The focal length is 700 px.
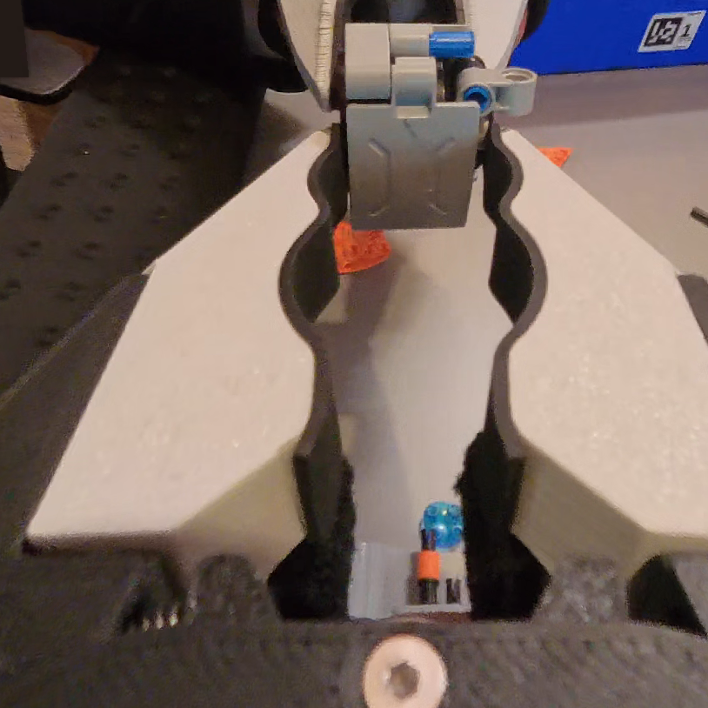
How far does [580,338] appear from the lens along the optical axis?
83mm

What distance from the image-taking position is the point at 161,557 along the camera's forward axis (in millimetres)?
69

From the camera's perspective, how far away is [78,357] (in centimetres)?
8.5

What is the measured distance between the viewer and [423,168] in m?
0.126

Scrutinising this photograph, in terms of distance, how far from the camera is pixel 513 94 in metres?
0.124

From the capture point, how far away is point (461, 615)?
24.2cm
